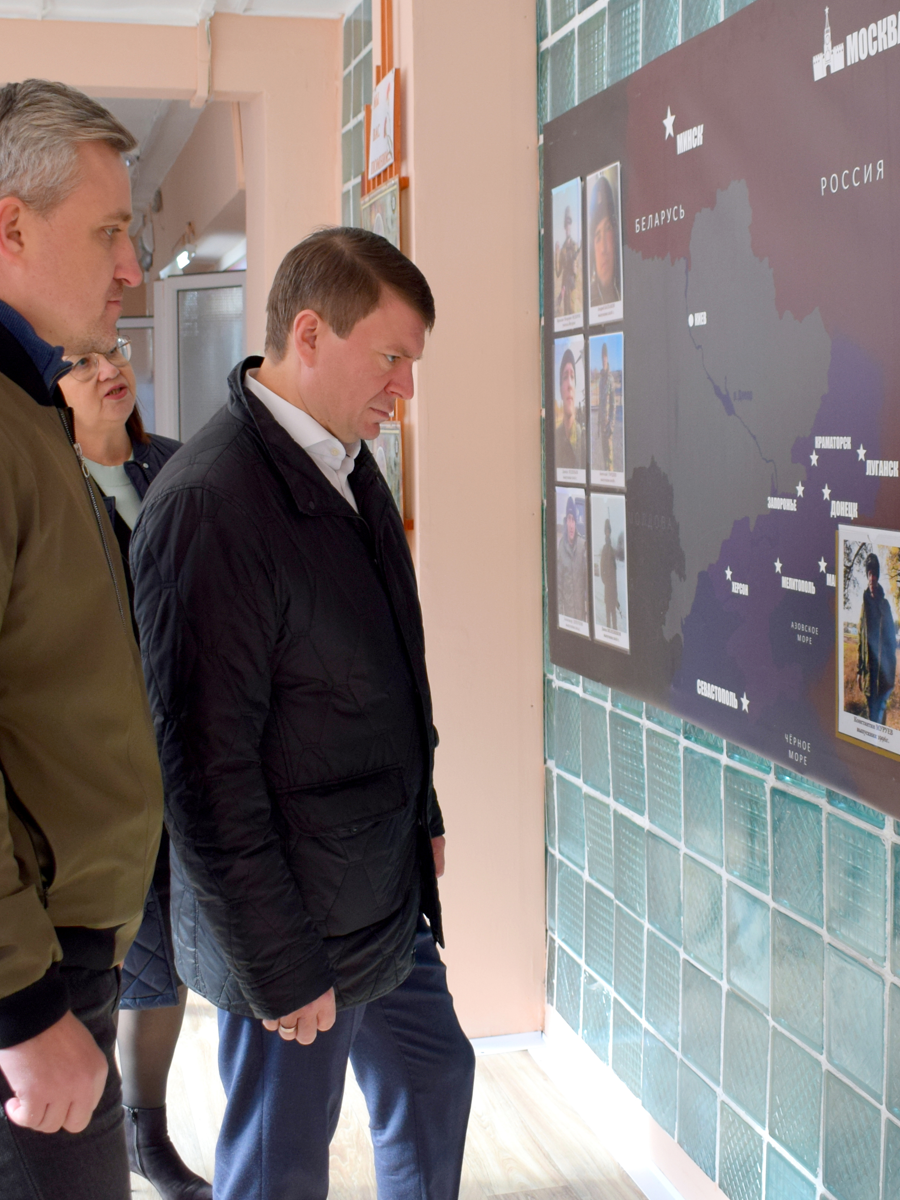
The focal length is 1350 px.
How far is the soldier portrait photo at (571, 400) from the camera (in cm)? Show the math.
Endpoints: (569, 336), (570, 482)
True size ≈ 34.8 cm
Apparent size = √((570 − 569)² + (482 − 336)²) = 146 px
Distance from the camera = focal length × true size ÷ apparent size = 1350 × 34.8 ÷ 146 = 321.8 cm
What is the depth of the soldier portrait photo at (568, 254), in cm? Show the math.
Endpoints: (566, 181), (568, 329)
True size ≈ 35.0 cm
Apparent size = √((568 − 566)² + (329 − 181)²) = 148 px
Distance from the camera = focal length × true size ÷ apparent size = 1350 × 35.0 ÷ 148 = 319.3 cm
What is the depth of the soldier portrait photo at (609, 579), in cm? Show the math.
Endpoints: (607, 492), (610, 643)
True size ≈ 33.7 cm
Apparent size = √((610 − 607)² + (643 − 492)²) = 151 px
Distance from the camera = focal length × true size ÷ apparent size = 1350 × 33.7 ÷ 151 = 301.3 cm
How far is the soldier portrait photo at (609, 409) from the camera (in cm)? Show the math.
Endpoints: (606, 333), (607, 485)
True size ≈ 33.5 cm
Apparent size = √((607 − 606)² + (485 − 333)²) = 152 px
Distance from the camera = focal length × true size ÷ apparent size = 1350 × 33.5 ÷ 152 = 297.5 cm
